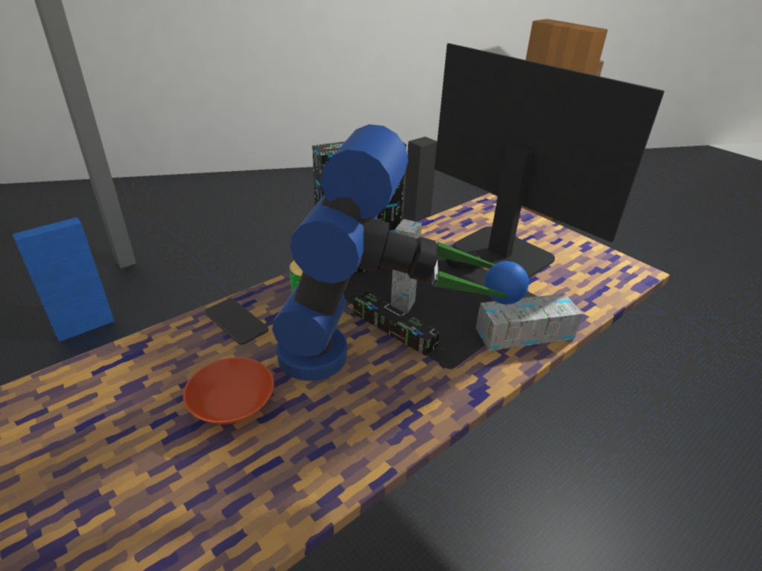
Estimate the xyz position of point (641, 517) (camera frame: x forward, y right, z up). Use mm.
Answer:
(1657, 834, -744)

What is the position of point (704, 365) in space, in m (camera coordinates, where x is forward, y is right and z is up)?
(2.250, 1.405, -0.348)

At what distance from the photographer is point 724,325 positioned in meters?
2.485

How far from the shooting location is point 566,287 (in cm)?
121.6

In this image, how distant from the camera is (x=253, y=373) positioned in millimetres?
926

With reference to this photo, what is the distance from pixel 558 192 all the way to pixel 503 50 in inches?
117.71

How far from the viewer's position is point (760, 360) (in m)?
2.290

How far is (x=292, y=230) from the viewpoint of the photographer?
121.64 inches

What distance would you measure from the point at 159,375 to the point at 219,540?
0.355 meters

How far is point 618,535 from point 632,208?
2481mm

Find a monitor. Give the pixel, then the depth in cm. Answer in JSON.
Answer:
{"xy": [540, 146], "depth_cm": 113.3}

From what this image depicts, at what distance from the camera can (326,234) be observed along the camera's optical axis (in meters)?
0.705

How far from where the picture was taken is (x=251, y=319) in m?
1.067

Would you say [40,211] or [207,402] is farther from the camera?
[40,211]

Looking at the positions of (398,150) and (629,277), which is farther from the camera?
(629,277)

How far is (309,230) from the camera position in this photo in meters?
0.708

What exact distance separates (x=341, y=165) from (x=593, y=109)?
0.601m

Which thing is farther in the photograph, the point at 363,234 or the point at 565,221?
the point at 565,221
